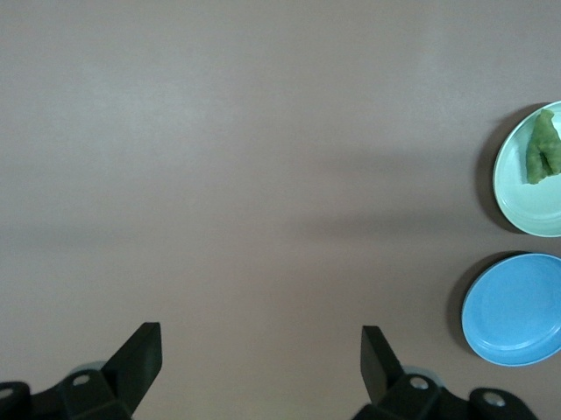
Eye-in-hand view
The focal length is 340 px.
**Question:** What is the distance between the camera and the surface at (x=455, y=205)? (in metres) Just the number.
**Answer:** 0.519

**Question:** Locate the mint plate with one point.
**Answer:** (x=526, y=206)

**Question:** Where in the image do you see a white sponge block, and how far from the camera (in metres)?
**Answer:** no white sponge block visible

